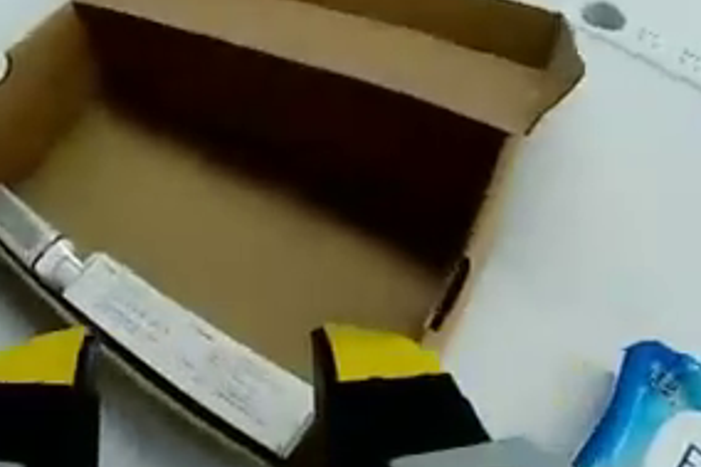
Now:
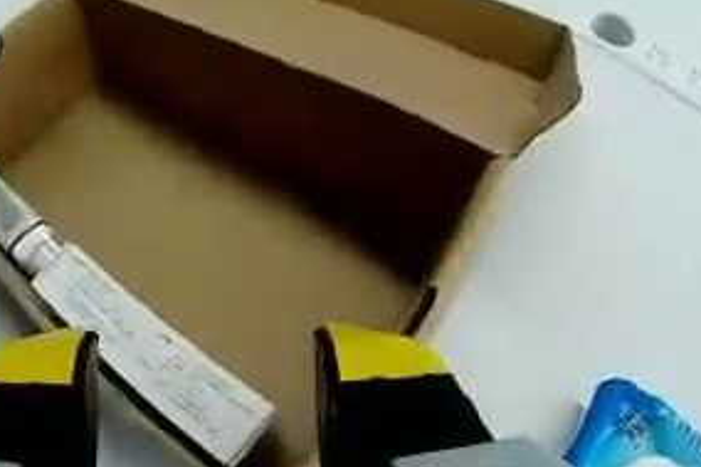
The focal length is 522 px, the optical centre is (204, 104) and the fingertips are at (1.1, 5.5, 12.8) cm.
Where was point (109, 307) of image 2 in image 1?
[145, 310]
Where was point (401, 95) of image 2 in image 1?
[410, 85]
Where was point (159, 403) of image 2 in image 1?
[202, 398]
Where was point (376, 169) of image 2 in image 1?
[393, 157]
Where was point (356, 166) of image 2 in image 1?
[373, 157]
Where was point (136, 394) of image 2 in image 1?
[178, 390]
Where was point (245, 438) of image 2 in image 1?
[296, 427]
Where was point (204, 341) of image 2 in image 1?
[244, 335]
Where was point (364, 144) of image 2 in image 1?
[380, 134]
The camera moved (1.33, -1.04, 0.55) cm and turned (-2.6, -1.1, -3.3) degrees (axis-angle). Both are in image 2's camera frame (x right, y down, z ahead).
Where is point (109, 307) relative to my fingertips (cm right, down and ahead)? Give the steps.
Same point in image 1: (145, 310)
Lens distortion: significant, but it mostly cancels in the depth
Without the rotation = (145, 310) rotated by (2.6, 1.1, 3.3) degrees = (145, 279)
Shift in x = 145 - 109 = 36 px
Pixels from centre = 145 - 204 = -59 px
Depth = (focal length * move right - pixels from centre * move ahead) / shift = (522 * 1.33 - (-59) * 0.55) / 36 = (694.26 - (-32.45)) / 36 = 726.71 / 36 = 20.2 cm
Right of the camera: about -3.9 cm
Down from the camera: about 8.4 cm
From the fingertips = (right, down, depth) - fingertips = (-3.9, 8.4, 20.2) - (1.1, 5.5, 12.8) = (-5.0, 2.9, 7.4) cm
Between the fingers? no
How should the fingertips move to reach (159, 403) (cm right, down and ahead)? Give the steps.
Same point in image 1: (202, 398)
Lens distortion: too large to triangulate
Estimated depth: about 16.1 cm
Right of the camera: about -1.6 cm
Down from the camera: about 10.5 cm
From the fingertips = (right, down, depth) - fingertips = (-1.6, 10.5, 16.1) - (1.1, 5.5, 12.8) = (-2.7, 5.0, 3.3) cm
Between the fingers? no
